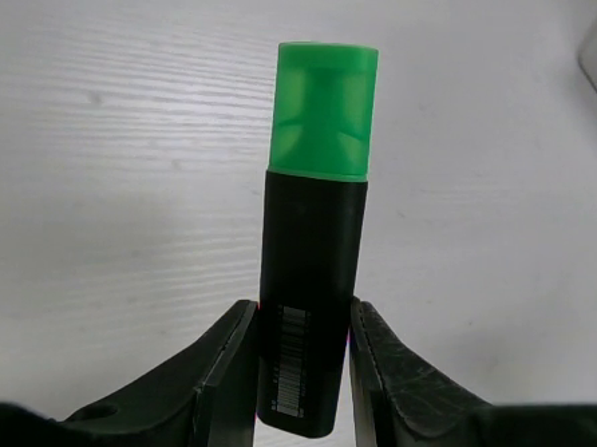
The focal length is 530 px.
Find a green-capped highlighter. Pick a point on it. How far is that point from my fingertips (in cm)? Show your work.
Where the fingertips would meet: at (304, 310), depth ≈ 14.9 cm
Green-capped highlighter: at (316, 182), depth ≈ 13.0 cm
Ahead = object depth − fingertip depth = 13.0 − 14.9 = -1.9 cm
Right of the fingertips ≈ 0.4 cm
Down from the fingertips ≈ -3.4 cm
Straight-line distance = √(ahead² + right² + down²) = √((-1.9)² + 0.4² + (-3.4)²) = 3.9 cm
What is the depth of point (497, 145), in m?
0.329
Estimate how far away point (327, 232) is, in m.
0.132
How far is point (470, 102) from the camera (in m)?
0.318
